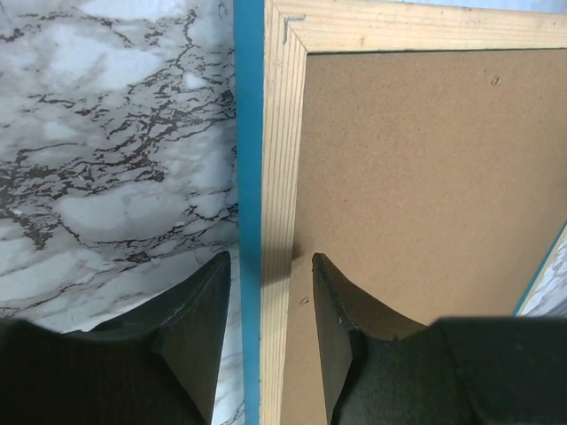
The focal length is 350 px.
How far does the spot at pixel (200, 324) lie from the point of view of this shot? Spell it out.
Ten centimetres.
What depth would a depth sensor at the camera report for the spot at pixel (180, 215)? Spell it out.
Thirteen centimetres.
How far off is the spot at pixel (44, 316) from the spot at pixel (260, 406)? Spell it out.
Twelve centimetres.
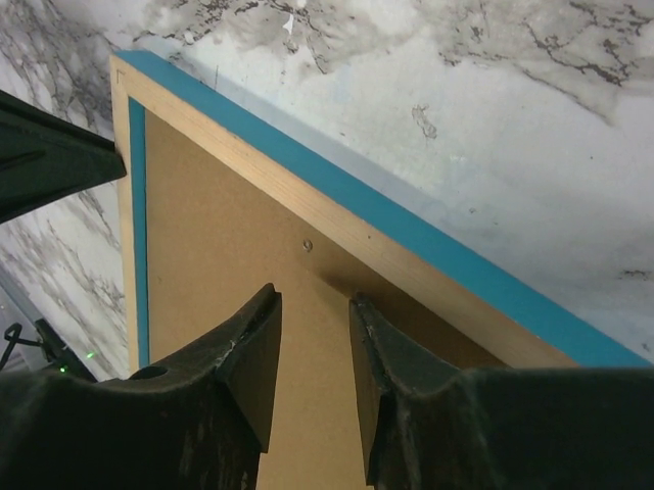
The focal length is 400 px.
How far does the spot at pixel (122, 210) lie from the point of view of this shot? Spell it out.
Twenty-three centimetres.
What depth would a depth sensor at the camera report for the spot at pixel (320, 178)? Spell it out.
Fourteen centimetres.
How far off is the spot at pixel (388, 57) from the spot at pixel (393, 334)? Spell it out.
Nine centimetres.
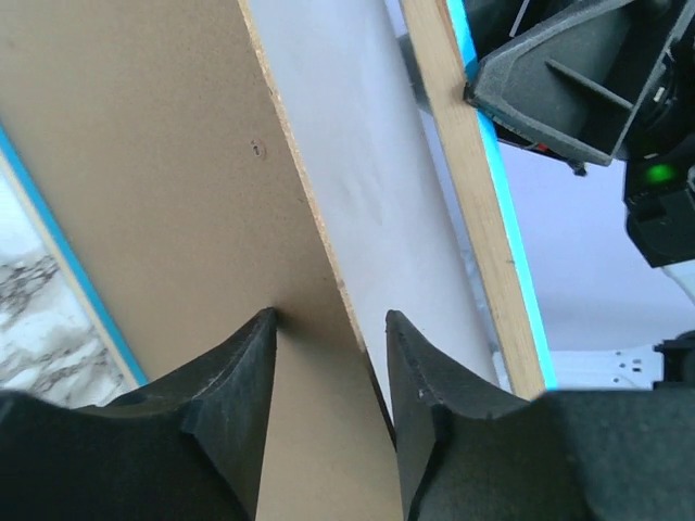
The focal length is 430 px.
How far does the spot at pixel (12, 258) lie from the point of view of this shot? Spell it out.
Thirty-one centimetres.
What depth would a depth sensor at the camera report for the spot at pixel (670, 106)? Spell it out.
Twenty-four centimetres.
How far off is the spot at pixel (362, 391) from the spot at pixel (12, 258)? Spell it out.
Thirty-one centimetres.
